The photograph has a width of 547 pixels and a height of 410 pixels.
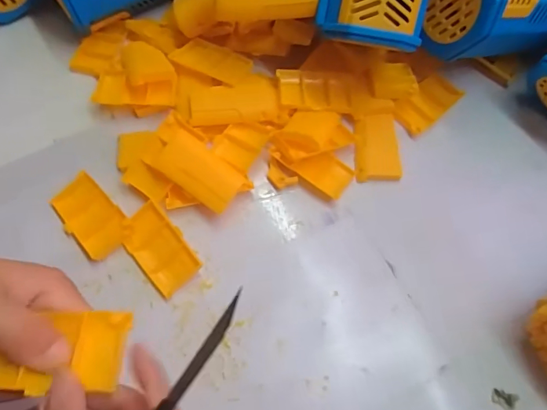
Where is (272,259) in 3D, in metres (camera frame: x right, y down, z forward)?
(-0.001, 0.040, 0.310)

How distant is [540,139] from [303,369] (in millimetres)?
288

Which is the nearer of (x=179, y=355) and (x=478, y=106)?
(x=179, y=355)

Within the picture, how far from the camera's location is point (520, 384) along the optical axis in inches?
10.83

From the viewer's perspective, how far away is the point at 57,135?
0.349m

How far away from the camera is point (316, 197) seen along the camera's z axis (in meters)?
0.332

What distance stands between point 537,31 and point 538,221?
0.494 feet

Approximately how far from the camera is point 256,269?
0.305 meters

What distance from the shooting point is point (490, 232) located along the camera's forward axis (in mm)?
325

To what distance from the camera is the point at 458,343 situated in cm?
28.5

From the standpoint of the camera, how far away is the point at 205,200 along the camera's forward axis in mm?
312

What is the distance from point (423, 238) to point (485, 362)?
0.093 m

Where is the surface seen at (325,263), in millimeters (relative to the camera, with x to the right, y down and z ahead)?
(38, 43, 309)

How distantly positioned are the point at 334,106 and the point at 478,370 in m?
0.222

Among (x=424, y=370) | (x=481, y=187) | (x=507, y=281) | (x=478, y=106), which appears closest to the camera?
(x=424, y=370)

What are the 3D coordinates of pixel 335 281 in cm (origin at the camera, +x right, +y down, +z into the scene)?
(4.5, 5.5, 30.2)

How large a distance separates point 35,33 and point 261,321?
34.2cm

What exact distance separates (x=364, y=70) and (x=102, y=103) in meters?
0.226

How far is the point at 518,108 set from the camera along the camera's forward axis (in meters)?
0.385

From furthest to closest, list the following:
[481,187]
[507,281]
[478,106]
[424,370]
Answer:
[478,106] > [481,187] > [507,281] > [424,370]

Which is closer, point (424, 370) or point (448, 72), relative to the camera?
point (424, 370)

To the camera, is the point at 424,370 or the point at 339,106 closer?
the point at 424,370

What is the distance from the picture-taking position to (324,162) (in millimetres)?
340
